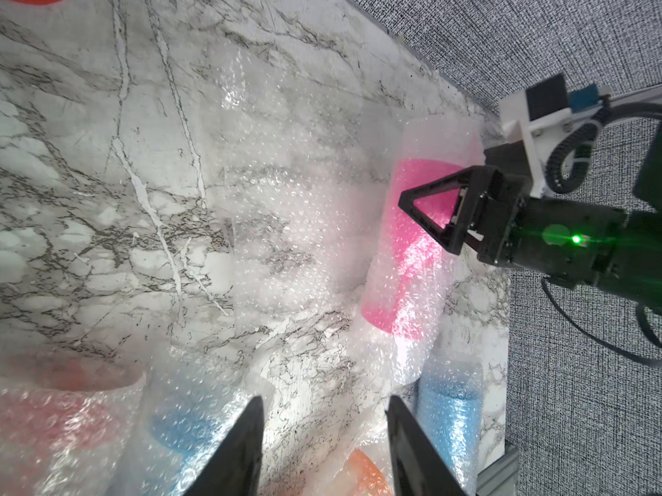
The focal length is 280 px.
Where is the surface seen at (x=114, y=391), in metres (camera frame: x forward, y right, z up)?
(0.157, -0.128, -0.079)

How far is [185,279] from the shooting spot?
0.246 metres

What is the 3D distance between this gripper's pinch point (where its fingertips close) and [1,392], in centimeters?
16.8

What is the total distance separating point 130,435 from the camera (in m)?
0.180

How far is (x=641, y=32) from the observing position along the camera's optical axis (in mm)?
432

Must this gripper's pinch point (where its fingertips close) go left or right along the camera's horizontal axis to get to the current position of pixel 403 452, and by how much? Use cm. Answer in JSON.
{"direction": "right", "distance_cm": 2.3}

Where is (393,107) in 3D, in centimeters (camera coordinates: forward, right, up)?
(41.6, 9.2, 19.4)

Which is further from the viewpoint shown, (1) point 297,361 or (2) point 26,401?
(1) point 297,361

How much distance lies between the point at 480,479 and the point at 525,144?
63.4 centimetres

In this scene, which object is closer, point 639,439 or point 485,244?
point 485,244

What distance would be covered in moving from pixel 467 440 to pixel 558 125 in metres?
0.371

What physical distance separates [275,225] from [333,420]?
24.0cm

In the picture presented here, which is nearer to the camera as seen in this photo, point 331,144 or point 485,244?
point 485,244

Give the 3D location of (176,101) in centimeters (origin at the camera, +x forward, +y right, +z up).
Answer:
(24.3, -13.7, 12.1)

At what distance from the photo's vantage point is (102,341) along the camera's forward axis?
210mm

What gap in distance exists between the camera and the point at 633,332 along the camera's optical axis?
21.66 inches

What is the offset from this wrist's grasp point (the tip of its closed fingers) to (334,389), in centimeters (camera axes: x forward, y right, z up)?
(25.5, 0.7, -11.7)

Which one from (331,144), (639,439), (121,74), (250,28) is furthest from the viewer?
(639,439)

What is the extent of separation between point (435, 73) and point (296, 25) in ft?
0.899

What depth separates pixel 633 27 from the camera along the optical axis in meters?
0.426

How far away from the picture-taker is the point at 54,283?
19.4 cm

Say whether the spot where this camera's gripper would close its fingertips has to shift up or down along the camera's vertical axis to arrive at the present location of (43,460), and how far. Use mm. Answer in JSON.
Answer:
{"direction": "down", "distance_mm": 52}

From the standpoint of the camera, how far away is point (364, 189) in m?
0.380

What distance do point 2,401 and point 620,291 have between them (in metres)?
0.356

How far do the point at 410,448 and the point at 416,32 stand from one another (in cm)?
52.9

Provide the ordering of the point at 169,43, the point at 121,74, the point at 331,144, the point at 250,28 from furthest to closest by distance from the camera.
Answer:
the point at 331,144 > the point at 250,28 > the point at 169,43 > the point at 121,74

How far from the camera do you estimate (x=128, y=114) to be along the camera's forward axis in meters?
0.221
